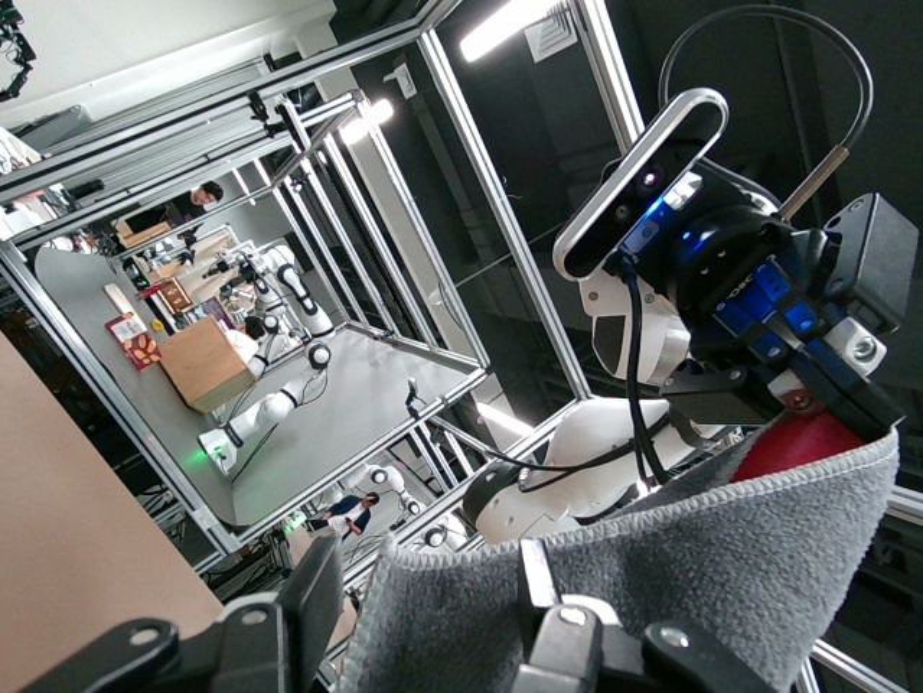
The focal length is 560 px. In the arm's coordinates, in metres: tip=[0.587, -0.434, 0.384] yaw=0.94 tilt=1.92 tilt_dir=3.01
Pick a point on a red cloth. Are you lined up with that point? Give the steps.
Red cloth: pixel (799, 441)
Spot straight below the gripper: (431, 564)
Gap right in the image ≈ 0.045 m
Gap up in the image ≈ 0.014 m
Image right, in the arm's axes = (cos(yaw), sin(yaw)) = (cos(0.94), sin(0.94)) = (0.590, 0.808)
Image up, in the arm's axes = (-sin(yaw), cos(yaw)) = (-0.808, 0.590)
Move = gap right · image right + gap up · image up = 0.045 · (0.590, 0.808) + 0.014 · (-0.808, 0.590) = (0.015, 0.045) m
Target = tip + move = (0.587, -0.434) + (0.015, 0.045) = (0.602, -0.389) m
Distance to move = √(0.015² + 0.045²) = 0.047 m
Lined up (within 0.02 m)? 0.047 ≥ 0.02, so no
